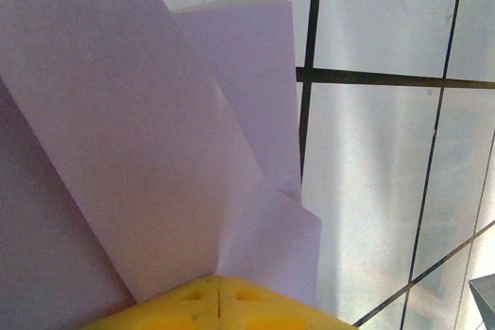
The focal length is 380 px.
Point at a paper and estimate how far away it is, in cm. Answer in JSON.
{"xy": [127, 109], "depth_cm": 7.0}
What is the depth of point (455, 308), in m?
0.26
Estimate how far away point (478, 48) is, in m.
0.18
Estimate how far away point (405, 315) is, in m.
0.19
